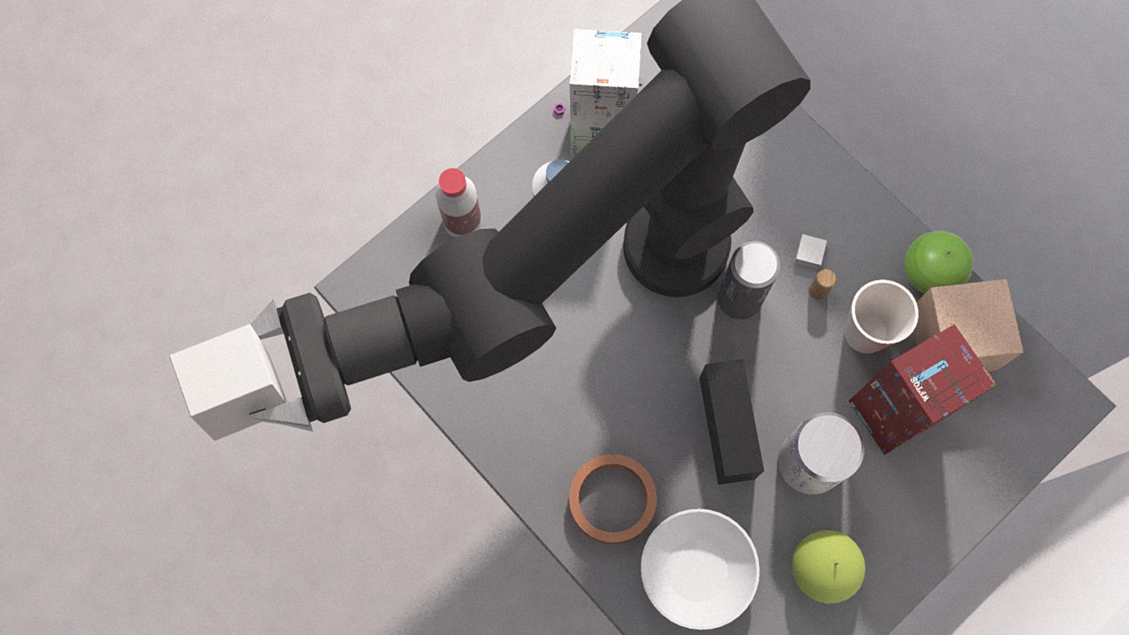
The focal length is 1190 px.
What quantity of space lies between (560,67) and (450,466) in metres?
0.815

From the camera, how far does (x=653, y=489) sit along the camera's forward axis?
132.2 centimetres

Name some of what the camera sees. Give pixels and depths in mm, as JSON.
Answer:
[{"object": "box", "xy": [601, 80], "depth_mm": 1267}, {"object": "can", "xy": [821, 453], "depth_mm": 1245}]

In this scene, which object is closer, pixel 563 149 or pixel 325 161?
pixel 563 149

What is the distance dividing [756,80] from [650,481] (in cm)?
53.8

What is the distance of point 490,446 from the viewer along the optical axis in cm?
136.2

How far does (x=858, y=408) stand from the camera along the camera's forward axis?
1.351 metres

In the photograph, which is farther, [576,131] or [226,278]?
[226,278]

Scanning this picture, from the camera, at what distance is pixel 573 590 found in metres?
2.075

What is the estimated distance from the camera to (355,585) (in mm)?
2081

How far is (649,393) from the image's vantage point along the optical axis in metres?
1.376

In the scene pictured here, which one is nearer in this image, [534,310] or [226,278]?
[534,310]

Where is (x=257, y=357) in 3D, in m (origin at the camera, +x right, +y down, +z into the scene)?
(-0.261, 0.034, 1.014)

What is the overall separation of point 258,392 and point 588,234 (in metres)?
0.310

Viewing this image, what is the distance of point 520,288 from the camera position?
40.67 inches

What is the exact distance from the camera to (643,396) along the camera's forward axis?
1.376m

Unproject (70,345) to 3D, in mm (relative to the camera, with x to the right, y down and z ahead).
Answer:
(-914, 51, 2204)

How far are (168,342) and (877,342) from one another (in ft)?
4.604
